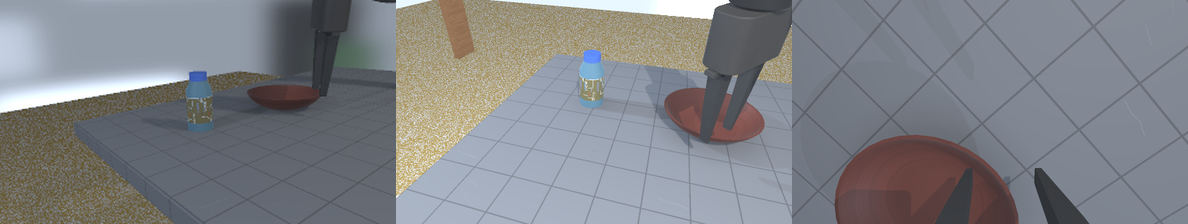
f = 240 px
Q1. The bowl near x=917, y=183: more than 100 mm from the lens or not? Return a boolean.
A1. True

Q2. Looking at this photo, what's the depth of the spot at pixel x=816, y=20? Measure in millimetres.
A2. Around 196 mm

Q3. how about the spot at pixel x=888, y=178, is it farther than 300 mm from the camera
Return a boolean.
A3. False

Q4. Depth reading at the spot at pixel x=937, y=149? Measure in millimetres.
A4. Around 202 mm

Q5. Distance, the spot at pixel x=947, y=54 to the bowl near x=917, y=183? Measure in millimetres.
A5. Around 119 mm

